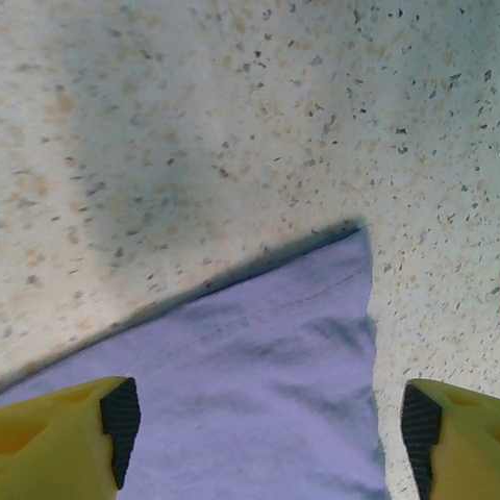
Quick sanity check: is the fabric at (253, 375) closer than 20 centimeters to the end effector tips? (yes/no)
Yes

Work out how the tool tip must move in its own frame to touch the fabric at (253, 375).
Left 0.5 centimeters; down 4.0 centimeters; forward 4.9 centimeters

